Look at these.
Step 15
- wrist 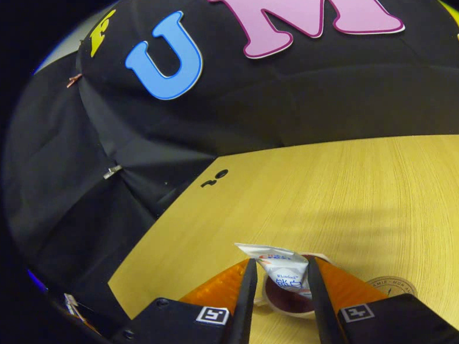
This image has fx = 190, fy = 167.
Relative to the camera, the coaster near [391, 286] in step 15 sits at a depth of 120 mm.
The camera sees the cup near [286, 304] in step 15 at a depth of 122 mm.
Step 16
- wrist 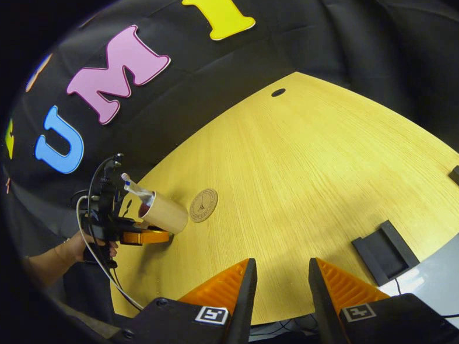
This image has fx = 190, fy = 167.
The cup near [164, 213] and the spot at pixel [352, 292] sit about 391 mm from each other.
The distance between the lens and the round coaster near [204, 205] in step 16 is 420 mm.
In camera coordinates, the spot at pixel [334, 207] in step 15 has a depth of 296 mm.
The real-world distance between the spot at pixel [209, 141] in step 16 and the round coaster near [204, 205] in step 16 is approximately 304 mm.
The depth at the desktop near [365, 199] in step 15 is 269 mm.
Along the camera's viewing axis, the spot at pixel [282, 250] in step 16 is 228 mm out.
